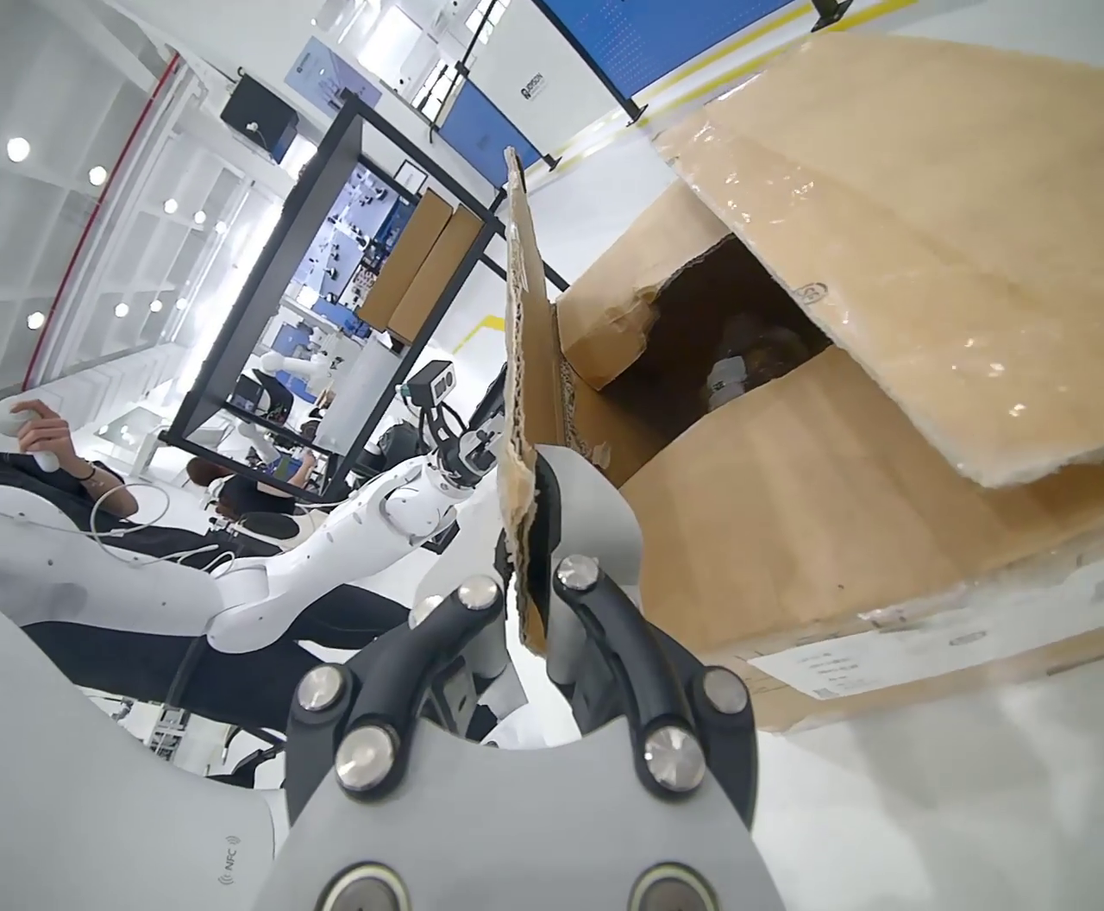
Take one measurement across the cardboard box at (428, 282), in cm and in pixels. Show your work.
Actual size ≈ 29.4 cm
Edge pixels: (396, 335), (472, 213)
Size in the image = √((472 − 396)² + (335 − 213)²) = 144 px
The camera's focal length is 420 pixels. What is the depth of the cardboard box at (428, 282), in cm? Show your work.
Distance = focal length × actual size / size in the image = 420 × 29.4 / 144 = 85.8 cm
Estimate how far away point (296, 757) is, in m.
0.064
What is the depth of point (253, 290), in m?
0.772
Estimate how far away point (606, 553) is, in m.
0.093
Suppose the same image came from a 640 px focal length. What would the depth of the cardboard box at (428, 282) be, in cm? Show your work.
Distance = focal length × actual size / size in the image = 640 × 29.4 / 144 = 130.7 cm
